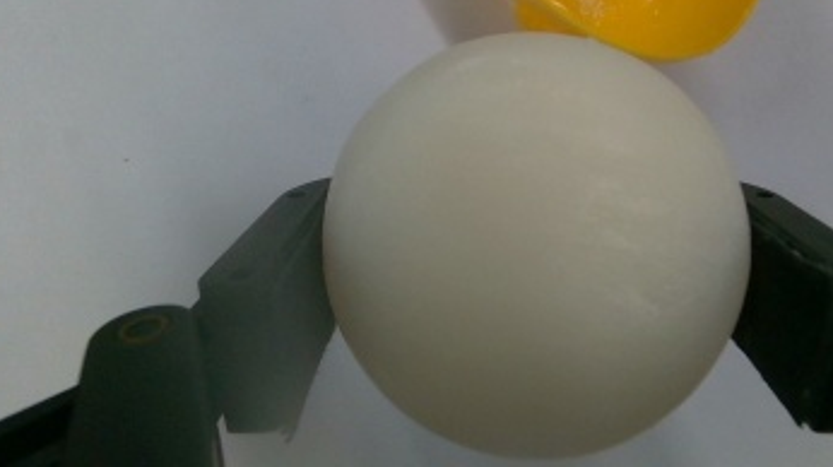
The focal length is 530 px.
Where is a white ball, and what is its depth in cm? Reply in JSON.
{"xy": [538, 225], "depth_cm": 6.8}
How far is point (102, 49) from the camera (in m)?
0.183
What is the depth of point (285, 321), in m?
0.070
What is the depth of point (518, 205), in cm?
6.8
